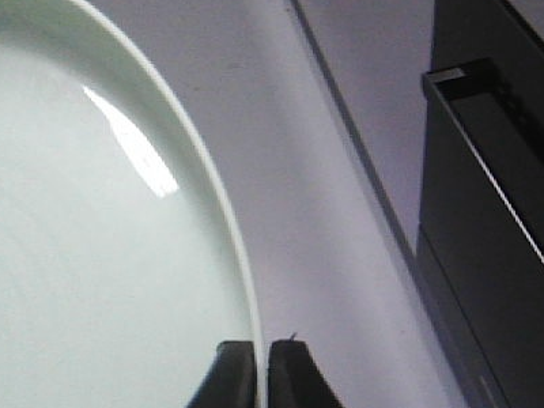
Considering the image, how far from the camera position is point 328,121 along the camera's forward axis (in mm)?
1558

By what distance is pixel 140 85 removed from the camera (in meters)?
0.174

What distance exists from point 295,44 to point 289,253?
67.4cm

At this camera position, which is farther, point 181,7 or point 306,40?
point 181,7

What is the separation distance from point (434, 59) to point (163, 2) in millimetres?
1455

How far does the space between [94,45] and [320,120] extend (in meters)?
1.410

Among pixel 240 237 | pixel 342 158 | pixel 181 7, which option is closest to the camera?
pixel 240 237

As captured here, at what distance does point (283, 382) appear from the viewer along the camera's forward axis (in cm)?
9.6

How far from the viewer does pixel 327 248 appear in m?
1.297

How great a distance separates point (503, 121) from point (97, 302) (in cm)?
51.2

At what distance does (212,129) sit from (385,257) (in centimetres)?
56.8

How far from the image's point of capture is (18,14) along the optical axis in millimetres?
182

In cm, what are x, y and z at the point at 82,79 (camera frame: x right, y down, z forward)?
(-5.2, -3.4, 18.2)

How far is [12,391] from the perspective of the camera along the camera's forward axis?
0.157 meters

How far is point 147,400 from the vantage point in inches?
5.80

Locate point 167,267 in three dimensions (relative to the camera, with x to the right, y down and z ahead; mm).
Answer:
(-26, 16, 167)

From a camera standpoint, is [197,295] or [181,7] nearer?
[197,295]

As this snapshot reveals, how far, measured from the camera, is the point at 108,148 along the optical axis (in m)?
0.179

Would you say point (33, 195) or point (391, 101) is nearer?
point (33, 195)

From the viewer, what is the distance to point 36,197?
178 millimetres

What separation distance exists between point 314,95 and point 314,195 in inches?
13.21

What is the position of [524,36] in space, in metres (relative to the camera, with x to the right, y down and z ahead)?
(0.202, -0.135, 0.542)

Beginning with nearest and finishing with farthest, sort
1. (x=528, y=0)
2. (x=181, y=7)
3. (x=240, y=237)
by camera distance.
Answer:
(x=240, y=237)
(x=528, y=0)
(x=181, y=7)
